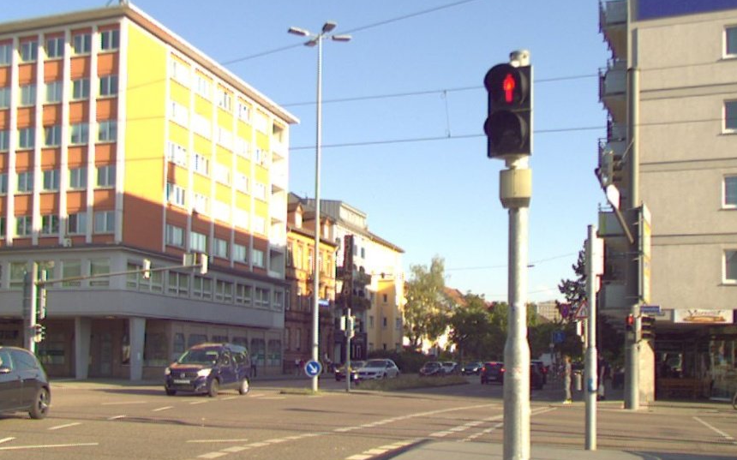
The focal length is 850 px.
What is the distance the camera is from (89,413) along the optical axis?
826 inches

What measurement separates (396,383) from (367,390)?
526cm

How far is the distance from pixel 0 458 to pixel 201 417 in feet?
29.4

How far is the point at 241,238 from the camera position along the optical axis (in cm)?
6826

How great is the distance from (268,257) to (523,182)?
68.3 meters

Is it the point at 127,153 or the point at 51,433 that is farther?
the point at 127,153

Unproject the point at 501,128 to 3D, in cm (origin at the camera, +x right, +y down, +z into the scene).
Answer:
(81, -60, 540)

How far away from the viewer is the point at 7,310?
53.3 m

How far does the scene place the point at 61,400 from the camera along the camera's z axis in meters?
17.6

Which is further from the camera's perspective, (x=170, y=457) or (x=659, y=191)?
(x=659, y=191)

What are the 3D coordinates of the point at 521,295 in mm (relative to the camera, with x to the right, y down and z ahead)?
(947, 405, 5391)

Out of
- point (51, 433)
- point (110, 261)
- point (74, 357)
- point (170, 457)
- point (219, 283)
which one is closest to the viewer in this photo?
point (170, 457)

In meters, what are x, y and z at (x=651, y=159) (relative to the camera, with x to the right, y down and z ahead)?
(10.91, -2.57, 34.31)

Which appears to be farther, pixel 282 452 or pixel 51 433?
pixel 51 433

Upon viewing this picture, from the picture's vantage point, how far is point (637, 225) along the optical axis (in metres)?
30.2

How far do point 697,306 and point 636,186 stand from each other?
5909 millimetres

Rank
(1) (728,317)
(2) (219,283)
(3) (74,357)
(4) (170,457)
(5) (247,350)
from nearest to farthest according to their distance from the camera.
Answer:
(4) (170,457)
(1) (728,317)
(3) (74,357)
(2) (219,283)
(5) (247,350)

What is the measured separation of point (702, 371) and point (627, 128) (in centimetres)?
1211

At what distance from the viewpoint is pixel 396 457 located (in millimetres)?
11822

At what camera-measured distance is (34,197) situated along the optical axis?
5429 cm

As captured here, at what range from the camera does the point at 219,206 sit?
65.3m

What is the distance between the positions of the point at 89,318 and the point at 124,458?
4256 centimetres

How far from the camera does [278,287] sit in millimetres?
73177
